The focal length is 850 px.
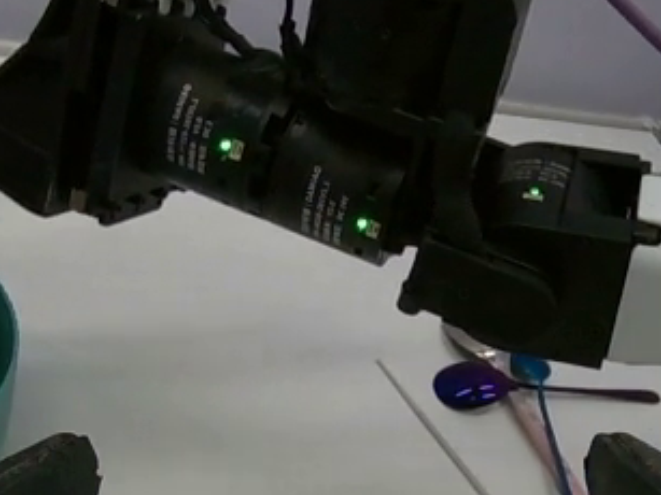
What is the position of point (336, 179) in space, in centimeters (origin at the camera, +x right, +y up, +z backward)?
(0.3, 2.4, -31.2)

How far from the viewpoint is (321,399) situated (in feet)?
1.782

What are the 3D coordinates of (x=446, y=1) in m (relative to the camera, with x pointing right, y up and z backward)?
(0.037, 0.076, -0.273)

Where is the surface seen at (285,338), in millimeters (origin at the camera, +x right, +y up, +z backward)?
(-30, -63, -572)

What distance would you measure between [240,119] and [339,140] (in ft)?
0.124

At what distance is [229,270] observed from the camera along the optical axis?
601 mm

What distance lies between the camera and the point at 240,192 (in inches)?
12.88

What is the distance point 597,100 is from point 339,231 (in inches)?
30.66

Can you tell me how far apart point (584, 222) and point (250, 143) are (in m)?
0.124

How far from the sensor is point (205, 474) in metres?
0.473

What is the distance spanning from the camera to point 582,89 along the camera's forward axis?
99.4 cm

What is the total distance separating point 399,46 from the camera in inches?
11.01

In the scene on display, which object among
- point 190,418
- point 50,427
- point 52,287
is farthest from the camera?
point 52,287

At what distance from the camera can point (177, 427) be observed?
19.33 inches

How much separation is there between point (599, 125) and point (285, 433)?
2.127 feet

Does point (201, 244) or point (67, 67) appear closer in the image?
point (67, 67)

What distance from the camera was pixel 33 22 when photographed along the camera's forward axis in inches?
28.91

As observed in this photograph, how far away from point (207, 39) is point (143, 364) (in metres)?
0.242

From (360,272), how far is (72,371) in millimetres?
236

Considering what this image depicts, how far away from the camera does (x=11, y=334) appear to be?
1.265ft

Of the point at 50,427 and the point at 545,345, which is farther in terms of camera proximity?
the point at 50,427

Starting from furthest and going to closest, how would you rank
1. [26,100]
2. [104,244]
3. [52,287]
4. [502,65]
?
[104,244], [52,287], [26,100], [502,65]

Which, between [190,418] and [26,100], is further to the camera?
[190,418]
